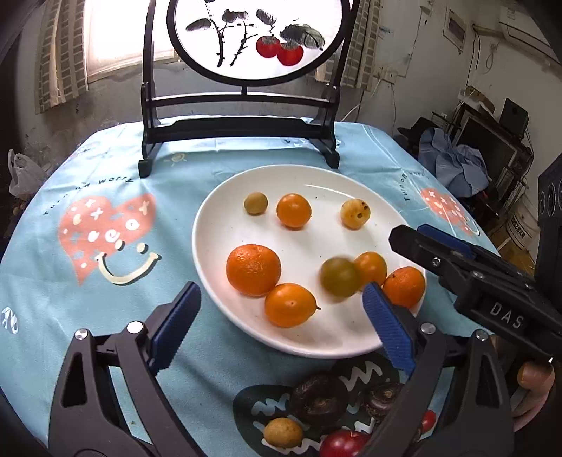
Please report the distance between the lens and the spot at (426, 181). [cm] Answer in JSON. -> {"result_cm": 39.8}
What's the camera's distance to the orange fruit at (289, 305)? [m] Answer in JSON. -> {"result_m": 0.153}
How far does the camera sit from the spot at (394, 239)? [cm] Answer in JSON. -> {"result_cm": 12.5}
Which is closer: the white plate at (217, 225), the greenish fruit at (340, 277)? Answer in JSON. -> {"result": "greenish fruit"}
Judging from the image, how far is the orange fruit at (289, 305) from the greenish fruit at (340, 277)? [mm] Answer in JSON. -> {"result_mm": 53}
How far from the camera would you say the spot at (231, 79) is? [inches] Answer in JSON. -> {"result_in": 11.9}
